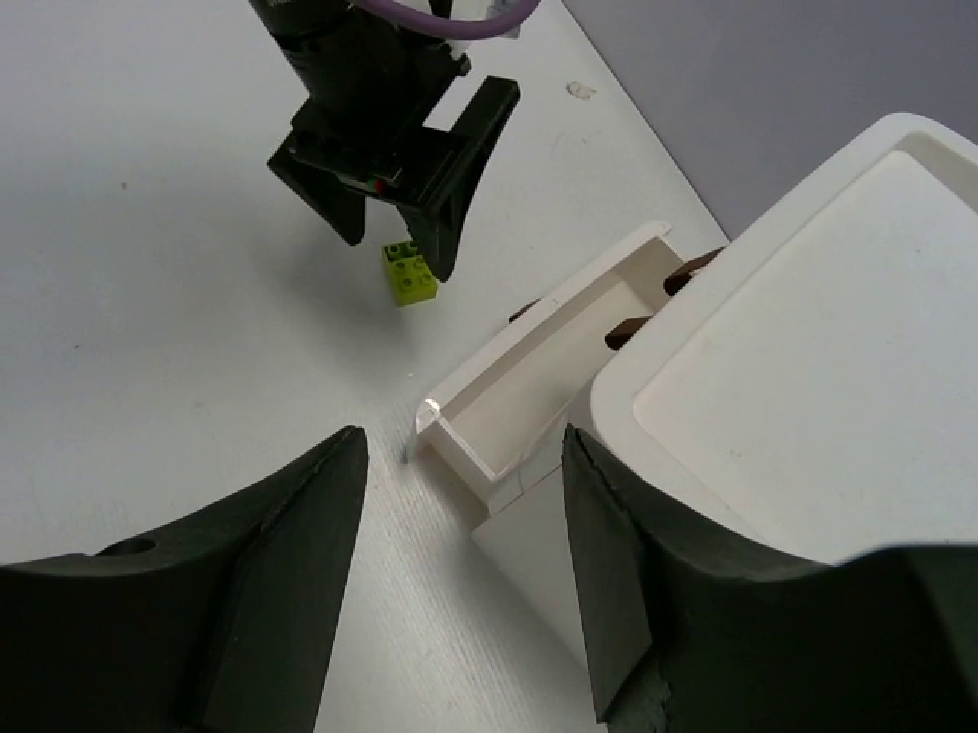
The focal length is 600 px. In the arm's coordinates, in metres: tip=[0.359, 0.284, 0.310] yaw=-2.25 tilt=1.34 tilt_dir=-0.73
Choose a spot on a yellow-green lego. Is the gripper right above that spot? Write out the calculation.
Yellow-green lego: pixel (413, 281)
Spot straight below the gripper: (386, 578)
Offset right in the image ≈ 0.001 m
Offset up in the image ≈ 0.220 m
Image right, in the arm's axes = (cos(yaw), sin(yaw)) = (cos(-2.25), sin(-2.25)) = (-0.628, -0.778)
Image up, in the arm's axes = (-sin(yaw), cos(yaw)) = (0.778, -0.628)
Move = offset right * image right + offset up * image up = 0.001 * (-0.628, -0.778) + 0.220 * (0.778, -0.628) = (0.171, -0.139) m
Target = tip + move = (0.359, 0.284) + (0.171, -0.139) = (0.530, 0.145) m
Distance to move = sqrt(0.171^2 + (-0.139)^2) = 0.220 m
Lined up (within 0.02 m)? 0.220 >= 0.02, so no
